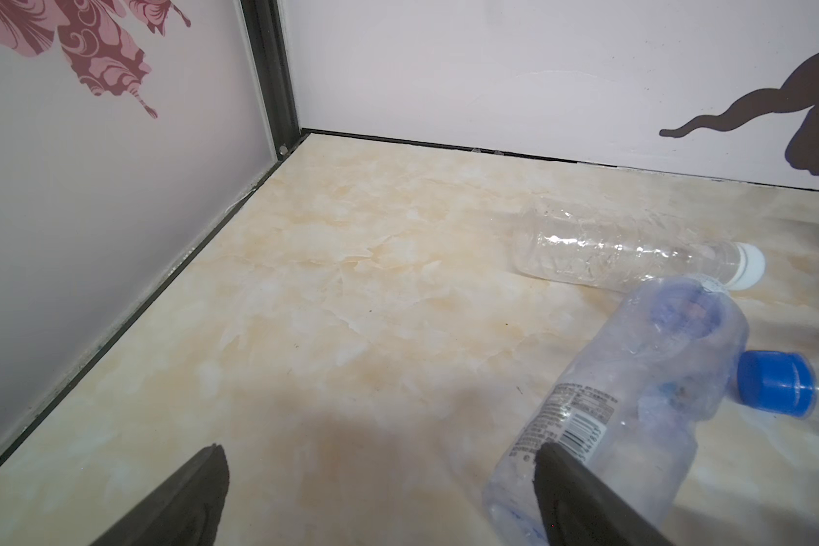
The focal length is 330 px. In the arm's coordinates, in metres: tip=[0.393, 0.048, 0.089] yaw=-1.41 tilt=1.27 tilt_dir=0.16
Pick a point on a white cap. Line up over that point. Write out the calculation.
White cap: at (750, 273)
Going straight down, the gripper lands at: (377, 533)
Gap right in the image ≈ 0.257 m
Gap up in the image ≈ 0.127 m
Image right, in the arm's axes = (cos(yaw), sin(yaw)) = (cos(-1.41), sin(-1.41)) = (0.160, -0.987)
Image up, in the arm's axes = (-sin(yaw), cos(yaw)) = (0.987, 0.160)
Move = gap right · image right + gap up · image up = 0.257 · (0.160, -0.987) + 0.127 · (0.987, 0.160) = (0.166, -0.233) m
Target = tip + move = (0.393, 0.048) + (0.166, -0.233) = (0.559, -0.185) m
Length of the move = √(0.166² + (-0.233)²) = 0.286 m
Lined up before the move (within 0.02 m)? 0.286 ≥ 0.02, so no
